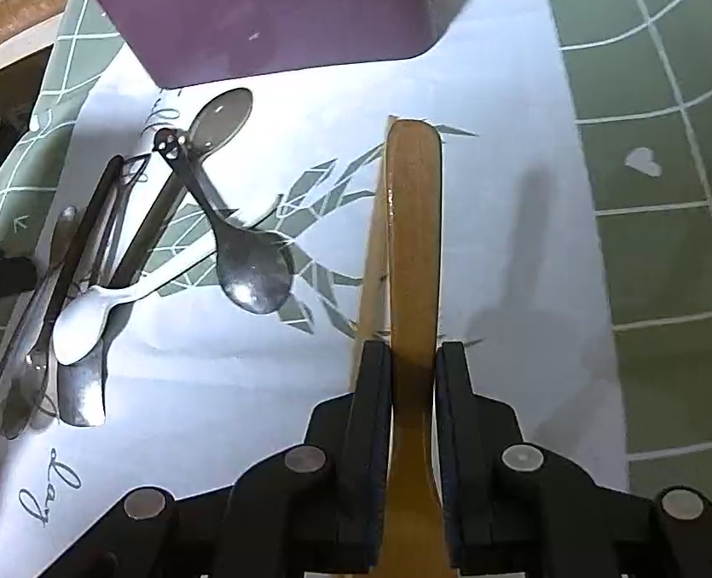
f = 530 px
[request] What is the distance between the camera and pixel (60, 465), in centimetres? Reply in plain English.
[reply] Pixel (60, 465) has a depth from the camera of 20.6 cm.
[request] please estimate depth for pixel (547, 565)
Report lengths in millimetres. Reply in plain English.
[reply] In this image, the depth of pixel (547, 565) is roughly 54 mm.
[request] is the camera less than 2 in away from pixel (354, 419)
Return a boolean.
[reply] false
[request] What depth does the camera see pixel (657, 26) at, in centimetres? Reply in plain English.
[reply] In this image, the depth of pixel (657, 26) is roughly 18.7 cm.
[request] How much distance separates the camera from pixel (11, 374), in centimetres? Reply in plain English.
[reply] Seen from the camera, pixel (11, 374) lies at a depth of 23.7 cm.
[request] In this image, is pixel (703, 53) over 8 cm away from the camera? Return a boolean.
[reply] true
